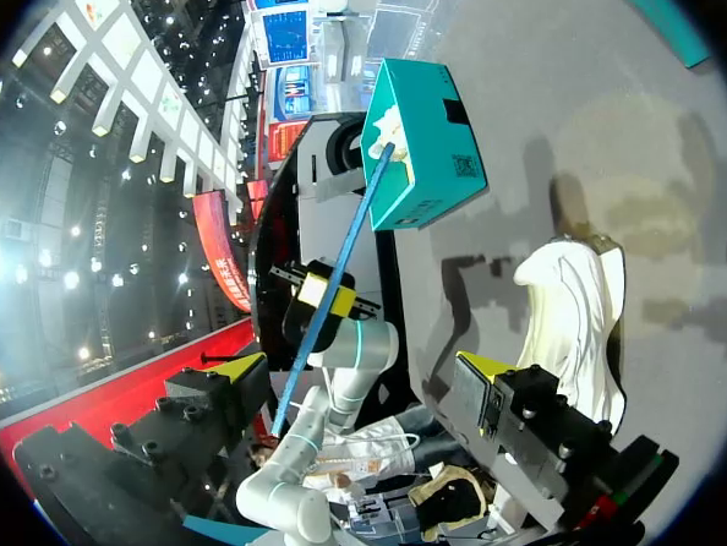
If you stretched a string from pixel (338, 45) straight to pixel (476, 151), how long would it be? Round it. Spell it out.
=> six hundred three centimetres
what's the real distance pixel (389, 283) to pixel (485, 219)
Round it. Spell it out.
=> two hundred thirty-six centimetres
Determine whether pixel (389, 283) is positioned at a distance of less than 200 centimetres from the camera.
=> no
